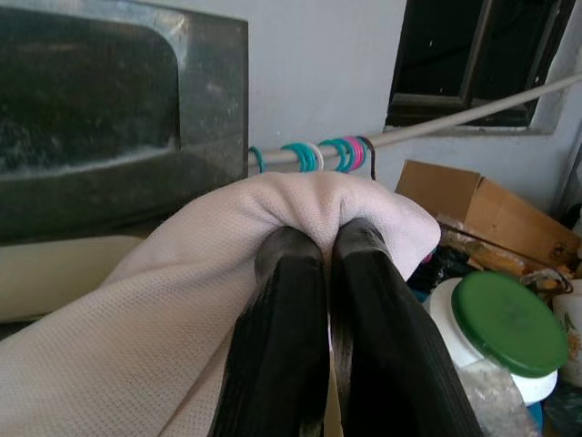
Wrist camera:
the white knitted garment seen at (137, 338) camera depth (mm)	84
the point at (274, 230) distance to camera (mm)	92
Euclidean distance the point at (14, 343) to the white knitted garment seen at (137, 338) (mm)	29
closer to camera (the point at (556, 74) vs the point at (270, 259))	point at (270, 259)
